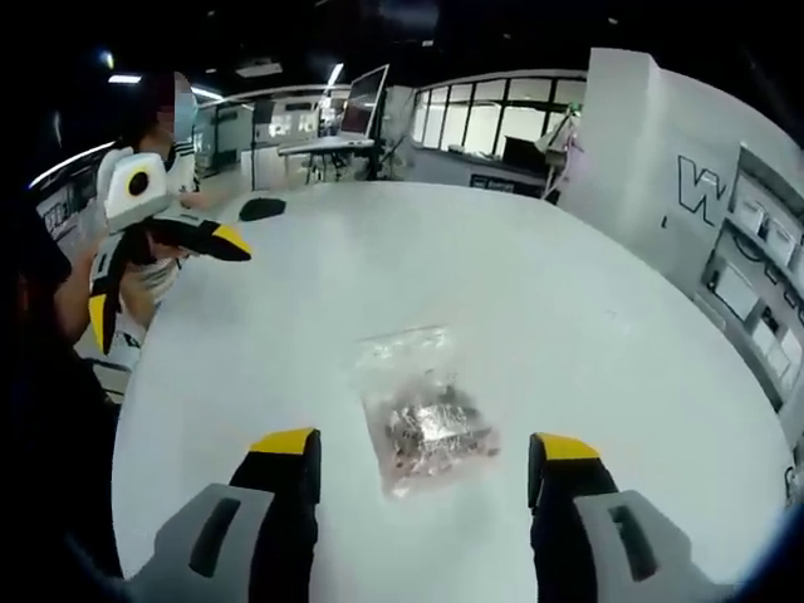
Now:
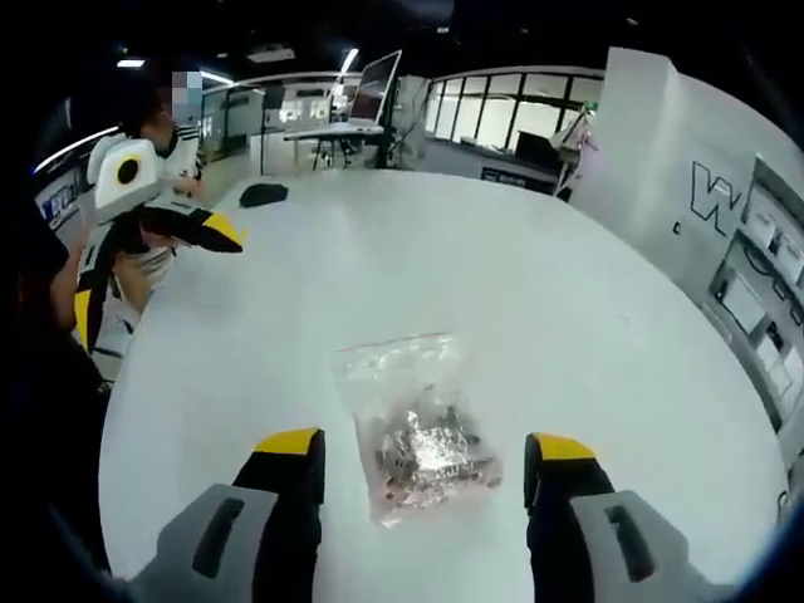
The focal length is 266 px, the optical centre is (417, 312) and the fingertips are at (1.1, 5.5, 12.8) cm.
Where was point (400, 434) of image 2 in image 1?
[405, 410]
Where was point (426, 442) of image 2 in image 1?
[429, 416]
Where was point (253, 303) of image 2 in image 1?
[259, 309]
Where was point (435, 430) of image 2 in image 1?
[436, 406]
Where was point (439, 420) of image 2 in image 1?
[440, 397]
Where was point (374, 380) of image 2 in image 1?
[380, 366]
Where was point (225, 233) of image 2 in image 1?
[234, 242]
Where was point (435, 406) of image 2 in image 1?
[435, 387]
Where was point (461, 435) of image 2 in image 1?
[460, 409]
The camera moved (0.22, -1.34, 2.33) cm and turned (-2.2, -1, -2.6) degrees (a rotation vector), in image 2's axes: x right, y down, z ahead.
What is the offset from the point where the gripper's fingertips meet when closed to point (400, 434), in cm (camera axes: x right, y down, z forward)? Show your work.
Same point in image 1: (405, 410)
Lens distortion: too large to triangulate
Depth ≈ 14.2 cm
Right of the camera ≈ -1.0 cm
Down from the camera ≈ 7.0 cm
Offset = (right, down, depth) - fingertips = (-1.0, 7.0, 14.2) - (1.1, 5.5, 12.8) = (-2.1, 1.5, 1.4) cm
Would the fingertips close on that exact spot? maybe
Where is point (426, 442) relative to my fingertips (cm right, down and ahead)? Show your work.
Same point in image 1: (429, 416)
Lens distortion: too large to triangulate
Depth ≈ 13.3 cm
Right of the camera ≈ 0.5 cm
Down from the camera ≈ 7.1 cm
Offset = (right, down, depth) - fingertips = (0.5, 7.1, 13.3) - (1.1, 5.5, 12.8) = (-0.6, 1.6, 0.5) cm
Would the fingertips close on that exact spot? maybe
